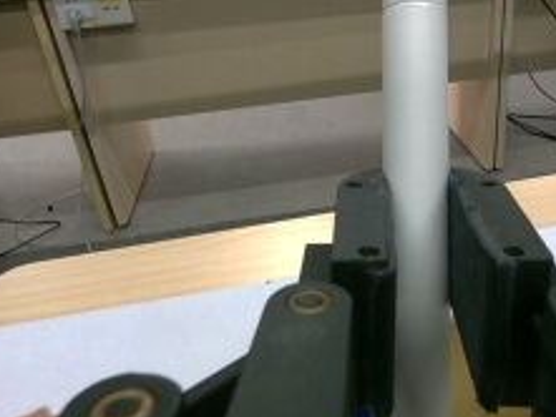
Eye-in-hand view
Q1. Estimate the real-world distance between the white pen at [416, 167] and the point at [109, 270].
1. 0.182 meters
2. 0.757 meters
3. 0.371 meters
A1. 3. 0.371 meters

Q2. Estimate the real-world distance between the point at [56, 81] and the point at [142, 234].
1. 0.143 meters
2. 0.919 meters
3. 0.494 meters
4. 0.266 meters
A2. 3. 0.494 meters

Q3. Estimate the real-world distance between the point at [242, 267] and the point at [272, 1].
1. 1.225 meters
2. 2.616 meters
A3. 1. 1.225 meters

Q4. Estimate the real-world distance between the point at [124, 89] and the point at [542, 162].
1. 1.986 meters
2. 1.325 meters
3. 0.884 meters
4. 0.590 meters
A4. 2. 1.325 meters

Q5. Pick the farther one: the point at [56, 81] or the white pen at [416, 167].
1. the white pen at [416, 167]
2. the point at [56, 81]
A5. 2. the point at [56, 81]

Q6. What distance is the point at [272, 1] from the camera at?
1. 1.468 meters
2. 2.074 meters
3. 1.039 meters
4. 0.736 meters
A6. 1. 1.468 meters

